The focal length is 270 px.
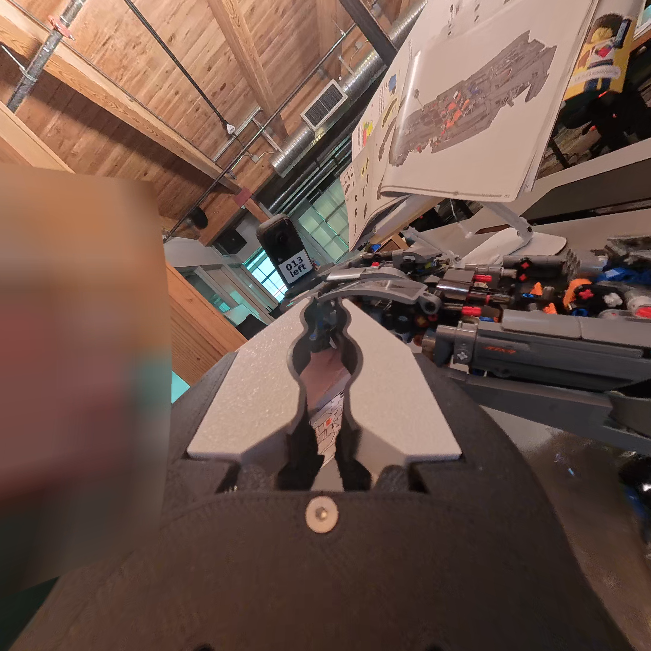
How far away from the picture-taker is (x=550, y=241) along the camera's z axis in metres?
0.386

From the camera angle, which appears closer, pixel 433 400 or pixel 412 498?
pixel 412 498

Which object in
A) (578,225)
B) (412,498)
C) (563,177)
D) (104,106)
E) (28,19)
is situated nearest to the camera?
(412,498)

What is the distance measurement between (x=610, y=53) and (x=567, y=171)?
0.405 m

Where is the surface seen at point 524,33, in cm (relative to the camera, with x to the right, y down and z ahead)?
(19.8, -29.2, 27.3)

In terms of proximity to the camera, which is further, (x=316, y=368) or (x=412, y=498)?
(x=316, y=368)

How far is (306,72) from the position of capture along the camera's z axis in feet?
14.313

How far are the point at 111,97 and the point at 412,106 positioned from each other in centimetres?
290.5

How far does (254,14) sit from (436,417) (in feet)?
14.812

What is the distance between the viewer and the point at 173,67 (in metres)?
2.731

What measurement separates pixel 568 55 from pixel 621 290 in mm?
274

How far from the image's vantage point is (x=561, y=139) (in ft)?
8.464

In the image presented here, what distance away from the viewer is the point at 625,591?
12.4cm

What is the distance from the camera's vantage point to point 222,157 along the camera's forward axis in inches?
177.73

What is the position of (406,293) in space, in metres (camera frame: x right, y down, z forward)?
(0.041, -0.017, 0.140)

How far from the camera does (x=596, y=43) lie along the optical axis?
22.9 cm

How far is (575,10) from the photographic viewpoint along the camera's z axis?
0.237 meters

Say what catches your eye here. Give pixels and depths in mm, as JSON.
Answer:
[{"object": "instruction booklet", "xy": [475, 105], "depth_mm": 312}]
